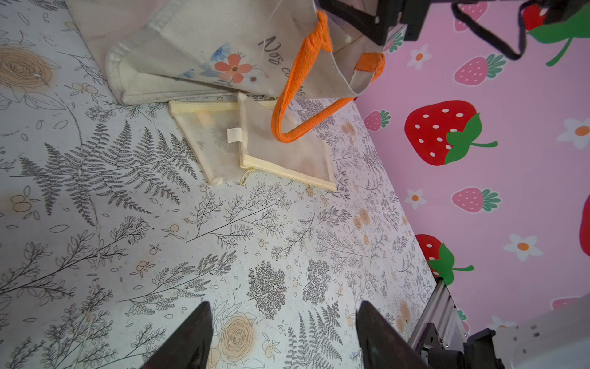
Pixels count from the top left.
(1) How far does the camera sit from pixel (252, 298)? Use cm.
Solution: 24
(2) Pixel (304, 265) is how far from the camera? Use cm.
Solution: 31
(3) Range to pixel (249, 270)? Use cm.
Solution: 25
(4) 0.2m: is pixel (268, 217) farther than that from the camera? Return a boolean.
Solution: true
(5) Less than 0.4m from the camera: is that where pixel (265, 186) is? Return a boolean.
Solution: true
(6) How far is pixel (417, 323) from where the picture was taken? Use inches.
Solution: 18
